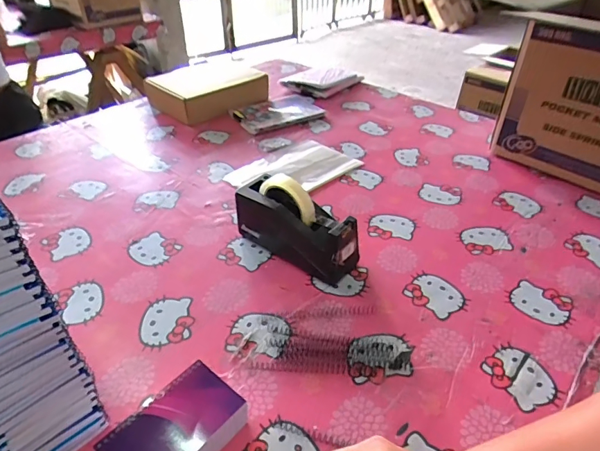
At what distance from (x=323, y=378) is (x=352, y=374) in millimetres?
36

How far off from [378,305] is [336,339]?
0.08m

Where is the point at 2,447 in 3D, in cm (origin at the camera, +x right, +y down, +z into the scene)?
(-27.3, 20.3, 39.4)

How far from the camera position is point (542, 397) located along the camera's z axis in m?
0.51

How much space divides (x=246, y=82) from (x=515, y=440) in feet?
3.42

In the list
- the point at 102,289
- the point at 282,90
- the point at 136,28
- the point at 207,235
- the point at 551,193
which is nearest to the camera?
the point at 102,289

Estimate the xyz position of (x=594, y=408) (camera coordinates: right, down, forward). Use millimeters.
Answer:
(240, 149, 350)

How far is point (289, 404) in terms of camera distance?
501 millimetres

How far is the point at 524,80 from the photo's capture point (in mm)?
838

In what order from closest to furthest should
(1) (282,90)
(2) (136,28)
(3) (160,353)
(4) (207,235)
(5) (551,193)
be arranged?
(3) (160,353) < (4) (207,235) < (5) (551,193) < (1) (282,90) < (2) (136,28)

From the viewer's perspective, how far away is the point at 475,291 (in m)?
0.65

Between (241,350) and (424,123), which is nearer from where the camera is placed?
(241,350)

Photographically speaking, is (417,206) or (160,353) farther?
(417,206)

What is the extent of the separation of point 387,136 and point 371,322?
59.2 cm

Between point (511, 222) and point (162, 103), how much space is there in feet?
2.90

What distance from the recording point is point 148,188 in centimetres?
86.9

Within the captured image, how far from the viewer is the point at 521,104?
883 mm

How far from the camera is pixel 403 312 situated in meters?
0.61

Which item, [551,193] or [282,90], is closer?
[551,193]

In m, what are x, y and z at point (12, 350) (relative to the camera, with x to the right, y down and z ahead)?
(-0.250, 0.109, 0.374)

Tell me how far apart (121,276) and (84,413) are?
0.25 meters

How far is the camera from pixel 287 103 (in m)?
1.21

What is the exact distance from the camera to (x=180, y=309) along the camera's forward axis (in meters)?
0.61
